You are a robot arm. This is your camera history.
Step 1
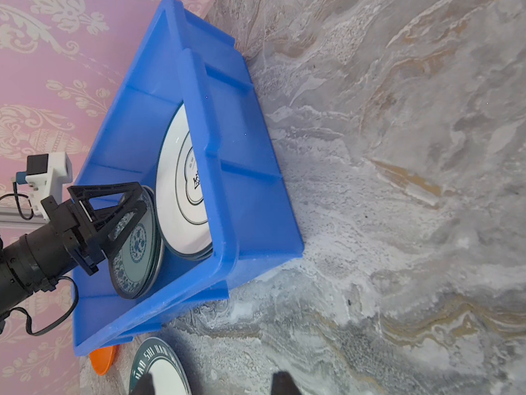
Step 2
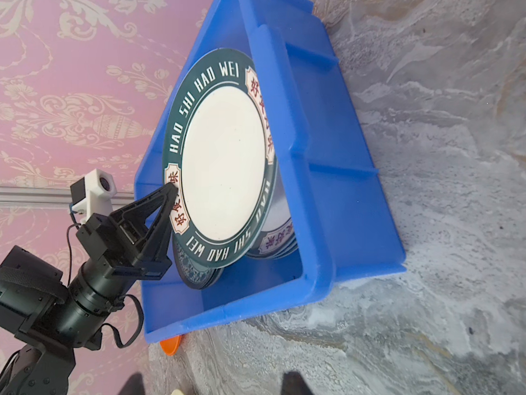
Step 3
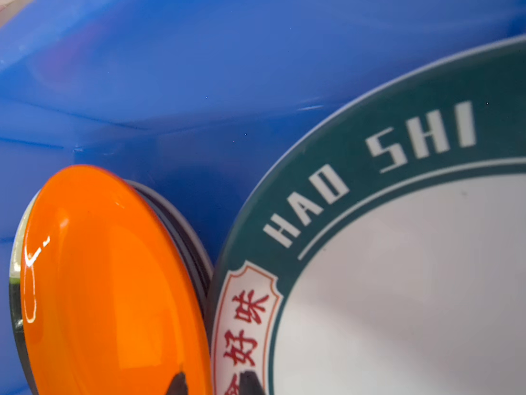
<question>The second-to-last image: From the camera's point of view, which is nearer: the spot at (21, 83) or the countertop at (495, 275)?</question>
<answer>the countertop at (495, 275)</answer>
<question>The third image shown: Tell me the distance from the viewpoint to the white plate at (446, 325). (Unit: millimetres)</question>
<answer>109 mm</answer>
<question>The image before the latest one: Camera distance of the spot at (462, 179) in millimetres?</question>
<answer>216 mm</answer>
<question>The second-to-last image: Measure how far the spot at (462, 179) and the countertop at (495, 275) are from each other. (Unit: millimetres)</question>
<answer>53 mm</answer>
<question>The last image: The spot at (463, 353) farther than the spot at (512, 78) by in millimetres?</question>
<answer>21 mm</answer>
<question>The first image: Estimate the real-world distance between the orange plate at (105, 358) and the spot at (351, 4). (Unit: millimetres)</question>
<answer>597 mm</answer>
